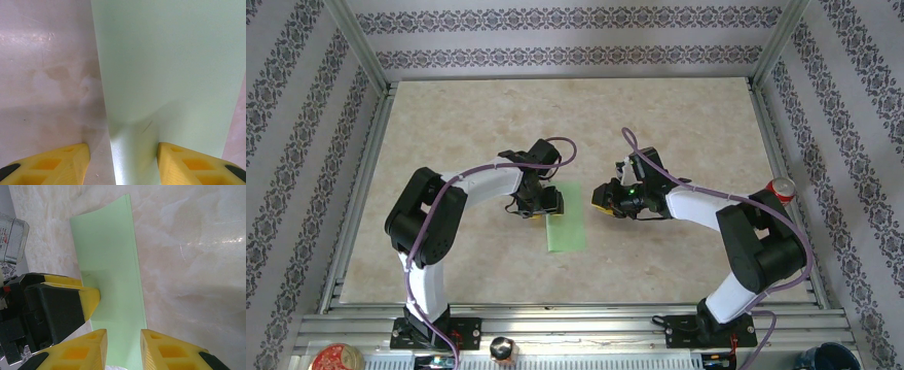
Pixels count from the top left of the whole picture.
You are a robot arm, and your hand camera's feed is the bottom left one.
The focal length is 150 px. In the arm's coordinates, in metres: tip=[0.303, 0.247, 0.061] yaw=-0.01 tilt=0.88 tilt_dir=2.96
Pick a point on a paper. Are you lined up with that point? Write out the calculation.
Paper: at (111, 262)
Going straight down, the gripper lands at: (170, 309)
Error right in the picture ≈ -0.077 m
Error up in the picture ≈ 0.027 m
Picture right, in the arm's axes = (cos(yaw), sin(yaw)) = (cos(-0.01), sin(-0.01)) = (1.000, -0.010)
Picture up, in the arm's axes = (-sin(yaw), cos(yaw)) = (0.010, 1.000)
Move = error right × picture right + error up × picture up = -0.077 × (1.000, -0.010) + 0.027 × (0.010, 1.000) = (-0.077, 0.028) m
Target = tip + move = (0.303, 0.247) + (-0.077, 0.028) = (0.226, 0.275) m
Distance to move = √((-0.077)² + 0.028²) = 0.082 m
Lined up (within 0.02 m)? 0.082 ≥ 0.02, so no
